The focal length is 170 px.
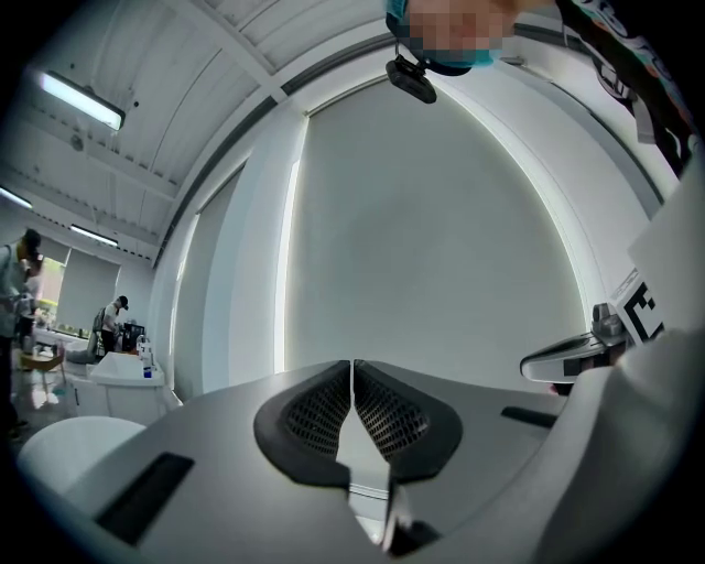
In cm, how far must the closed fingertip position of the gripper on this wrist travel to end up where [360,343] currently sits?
29.7

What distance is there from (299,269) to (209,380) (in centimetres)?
46.9

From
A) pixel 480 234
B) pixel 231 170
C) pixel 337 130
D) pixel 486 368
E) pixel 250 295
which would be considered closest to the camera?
pixel 486 368

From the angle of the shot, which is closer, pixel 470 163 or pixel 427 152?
pixel 470 163

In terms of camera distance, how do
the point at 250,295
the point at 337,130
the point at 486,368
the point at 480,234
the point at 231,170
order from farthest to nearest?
the point at 231,170, the point at 337,130, the point at 250,295, the point at 480,234, the point at 486,368

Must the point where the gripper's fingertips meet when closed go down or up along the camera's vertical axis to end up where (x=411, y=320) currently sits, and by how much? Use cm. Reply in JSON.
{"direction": "down", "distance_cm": 3.4}

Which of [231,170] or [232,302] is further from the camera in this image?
[231,170]

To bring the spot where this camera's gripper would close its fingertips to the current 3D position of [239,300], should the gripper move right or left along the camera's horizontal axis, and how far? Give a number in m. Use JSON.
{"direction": "left", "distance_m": 0.306}

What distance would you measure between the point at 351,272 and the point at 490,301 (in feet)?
1.11

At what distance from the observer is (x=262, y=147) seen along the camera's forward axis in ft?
2.07

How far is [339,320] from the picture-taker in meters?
0.43

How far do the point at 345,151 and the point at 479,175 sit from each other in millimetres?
526

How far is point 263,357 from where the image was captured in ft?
1.35

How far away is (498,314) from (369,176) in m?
0.54

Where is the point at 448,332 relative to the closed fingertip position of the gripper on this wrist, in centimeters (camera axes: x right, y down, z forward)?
(19.4, 5.5, 20.5)

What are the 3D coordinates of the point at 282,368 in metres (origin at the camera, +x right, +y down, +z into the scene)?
(-0.219, 0.273, 0.459)

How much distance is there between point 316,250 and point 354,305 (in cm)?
22.2

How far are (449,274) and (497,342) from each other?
17.6cm

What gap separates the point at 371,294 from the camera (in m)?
0.41

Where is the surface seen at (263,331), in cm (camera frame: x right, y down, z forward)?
(-25.6, 14.5, 43.4)

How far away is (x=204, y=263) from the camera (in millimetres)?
1077

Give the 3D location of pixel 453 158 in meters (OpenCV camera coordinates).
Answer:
(0.305, -0.375, 0.394)

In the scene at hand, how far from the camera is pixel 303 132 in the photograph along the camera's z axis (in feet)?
2.70

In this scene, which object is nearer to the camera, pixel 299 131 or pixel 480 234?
pixel 480 234

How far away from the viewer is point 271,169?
22.12 inches

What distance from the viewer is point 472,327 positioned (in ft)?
0.97

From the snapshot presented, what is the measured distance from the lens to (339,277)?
1.504 feet
